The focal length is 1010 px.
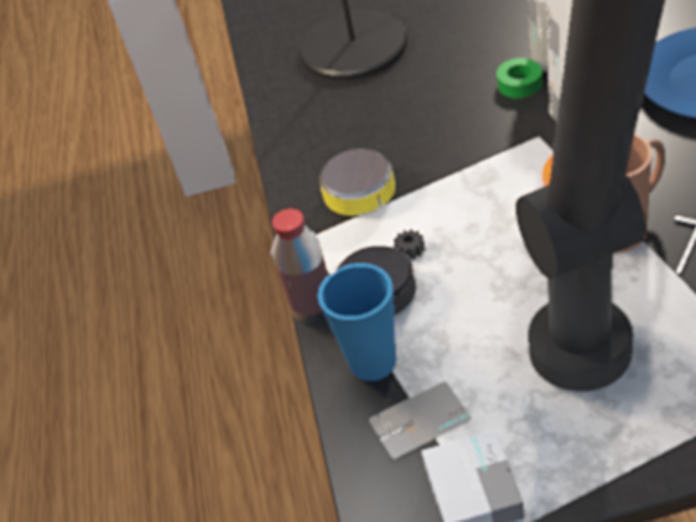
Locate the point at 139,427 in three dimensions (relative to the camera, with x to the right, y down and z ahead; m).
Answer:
(-0.437, 0.350, 2.132)

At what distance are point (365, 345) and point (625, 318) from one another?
0.25 metres

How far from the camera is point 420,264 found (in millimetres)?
1110

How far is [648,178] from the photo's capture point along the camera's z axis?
3.338 feet

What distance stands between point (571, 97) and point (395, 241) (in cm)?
43.7

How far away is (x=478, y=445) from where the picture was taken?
903 mm

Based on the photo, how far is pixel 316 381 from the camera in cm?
102.6

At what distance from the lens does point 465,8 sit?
1.44 meters

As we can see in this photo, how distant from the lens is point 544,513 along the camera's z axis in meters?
0.88

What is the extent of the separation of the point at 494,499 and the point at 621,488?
0.385ft

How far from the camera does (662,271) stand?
1.04 m

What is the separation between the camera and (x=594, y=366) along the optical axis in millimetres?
932

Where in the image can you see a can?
[357, 182]

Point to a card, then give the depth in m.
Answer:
(420, 418), 0.968 m

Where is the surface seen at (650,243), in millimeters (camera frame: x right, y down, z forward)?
(323, -19, 1075)
